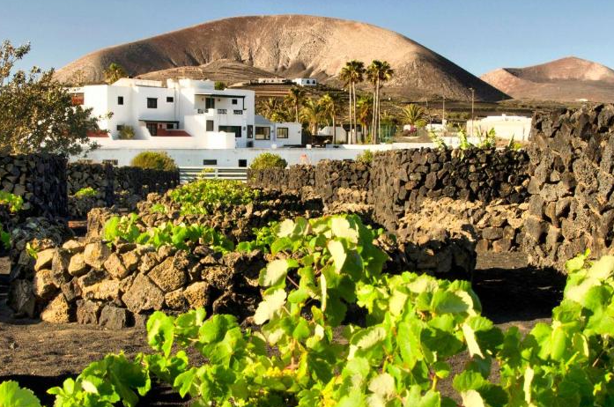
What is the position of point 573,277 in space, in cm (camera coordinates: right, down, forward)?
(112, 31, 322)

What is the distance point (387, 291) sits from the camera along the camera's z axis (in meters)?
2.93

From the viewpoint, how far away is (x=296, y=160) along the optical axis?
50037 millimetres

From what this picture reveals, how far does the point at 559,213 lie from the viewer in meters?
11.0

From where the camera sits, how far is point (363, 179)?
80.8ft

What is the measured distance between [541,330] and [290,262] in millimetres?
954

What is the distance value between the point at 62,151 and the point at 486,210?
22.2 metres

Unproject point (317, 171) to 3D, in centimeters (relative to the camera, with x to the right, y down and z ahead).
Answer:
(38, -119, 2758)

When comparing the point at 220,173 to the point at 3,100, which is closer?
the point at 3,100

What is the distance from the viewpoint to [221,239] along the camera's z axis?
7.90 meters

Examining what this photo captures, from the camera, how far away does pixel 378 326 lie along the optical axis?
2.35 meters

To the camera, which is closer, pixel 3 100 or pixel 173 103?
pixel 3 100

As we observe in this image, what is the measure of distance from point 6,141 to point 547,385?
28.9 metres

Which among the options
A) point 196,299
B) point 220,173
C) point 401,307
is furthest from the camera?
point 220,173

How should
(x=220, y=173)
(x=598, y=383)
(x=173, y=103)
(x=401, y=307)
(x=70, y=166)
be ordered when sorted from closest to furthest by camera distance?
1. (x=401, y=307)
2. (x=598, y=383)
3. (x=70, y=166)
4. (x=220, y=173)
5. (x=173, y=103)

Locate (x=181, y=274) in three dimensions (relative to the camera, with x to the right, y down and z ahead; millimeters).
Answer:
(-1174, 666, 6924)

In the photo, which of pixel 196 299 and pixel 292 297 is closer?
pixel 292 297

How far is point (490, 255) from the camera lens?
12.7 m

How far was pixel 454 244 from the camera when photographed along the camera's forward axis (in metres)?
8.81

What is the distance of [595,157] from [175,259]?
607 centimetres

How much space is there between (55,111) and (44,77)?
5.14ft

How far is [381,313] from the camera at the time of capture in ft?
8.97

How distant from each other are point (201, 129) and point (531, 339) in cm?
6213
